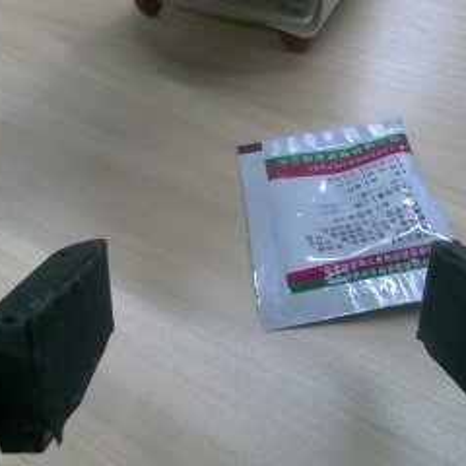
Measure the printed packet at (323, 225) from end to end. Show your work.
Real size ≈ 6.4 cm
Endpoints: (250, 238), (436, 207)
Size in the image = √((436 - 250)² + (238 - 207)²) = 189 px
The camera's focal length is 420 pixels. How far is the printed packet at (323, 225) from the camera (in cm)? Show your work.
Depth = focal length × real size / size in the image = 420 × 6.4 / 189 = 14.2 cm
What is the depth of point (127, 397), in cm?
12.6
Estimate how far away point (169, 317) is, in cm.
14.0
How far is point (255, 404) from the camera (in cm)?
12.4
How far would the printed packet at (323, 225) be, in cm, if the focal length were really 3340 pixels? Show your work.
Depth = focal length × real size / size in the image = 3340 × 6.4 / 189 = 113.1 cm
